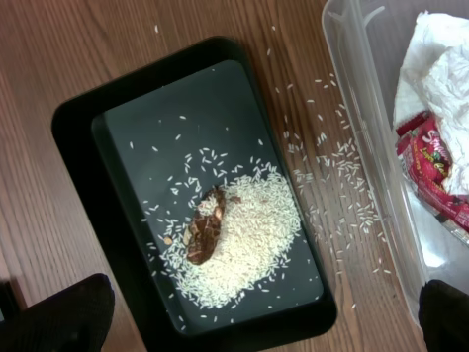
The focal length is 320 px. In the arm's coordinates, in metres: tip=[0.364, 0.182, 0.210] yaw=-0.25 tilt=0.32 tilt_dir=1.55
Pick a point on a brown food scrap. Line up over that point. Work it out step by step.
Brown food scrap: at (204, 227)
Going straight down, the gripper lands at: (285, 183)
Offset right in the picture ≈ -0.072 m
Offset up in the picture ≈ -0.040 m
Picture right, in the arm's axes = (cos(yaw), sin(yaw)) = (cos(-0.25), sin(-0.25)) = (0.969, -0.247)
Picture up, in the arm's axes = (-sin(yaw), cos(yaw)) = (0.247, 0.969)
Move = offset right * picture right + offset up * picture up = -0.072 * (0.969, -0.247) + (-0.040) * (0.247, 0.969) = (-0.080, -0.021) m
Goal = tip + move = (0.364, 0.182) + (-0.080, -0.021) = (0.284, 0.161) m
Length of the move = sqrt((-0.080)^2 + (-0.021)^2) = 0.083 m
Lined up already (within 0.02 m)? 0.083 >= 0.02, so no
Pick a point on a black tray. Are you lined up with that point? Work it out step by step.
Black tray: at (198, 85)
Going straight down, the gripper lands at: (285, 183)
Offset right in the picture ≈ -0.082 m
Offset up in the picture ≈ 0.090 m
Picture right, in the arm's axes = (cos(yaw), sin(yaw)) = (cos(-0.25), sin(-0.25)) = (0.969, -0.247)
Picture up, in the arm's axes = (-sin(yaw), cos(yaw)) = (0.247, 0.969)
Move = offset right * picture right + offset up * picture up = -0.082 * (0.969, -0.247) + 0.090 * (0.247, 0.969) = (-0.057, 0.107) m
Goal = tip + move = (0.364, 0.182) + (-0.057, 0.107) = (0.307, 0.289) m
Length of the move = sqrt((-0.057)^2 + 0.107^2) = 0.121 m
Lined up (within 0.02 m)? 0.121 >= 0.02, so no
